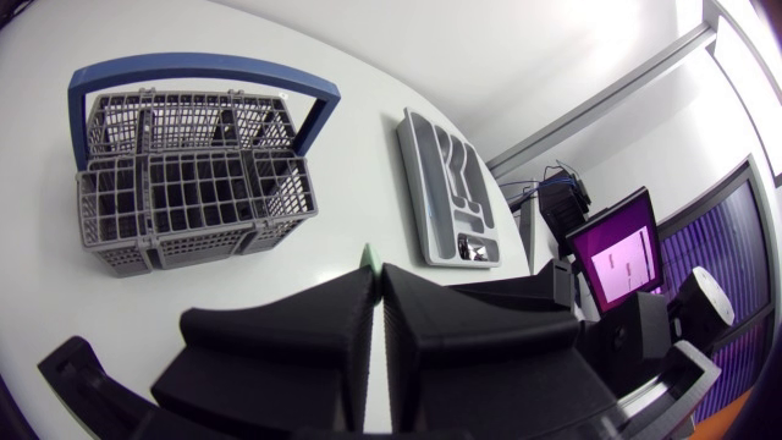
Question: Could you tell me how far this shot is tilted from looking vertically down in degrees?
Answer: 49

